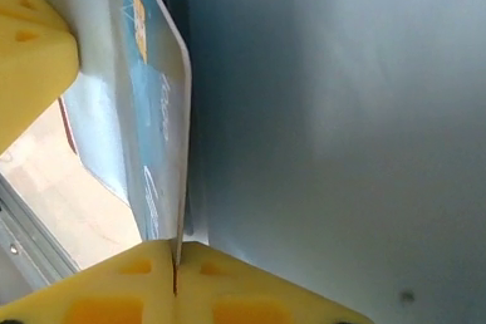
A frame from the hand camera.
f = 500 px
Is the blue credit card at (157, 60) left or right of the gripper, and by how much in metres? Answer: 0.004 m to the left to line up with the blue credit card at (157, 60).
Up or down, going by the wrist camera, to point the end effector at the blue credit card at (157, 60)? Answer: Looks like up.
Camera distance of the blue credit card at (157, 60) in metres? Answer: Maybe 0.085 m.
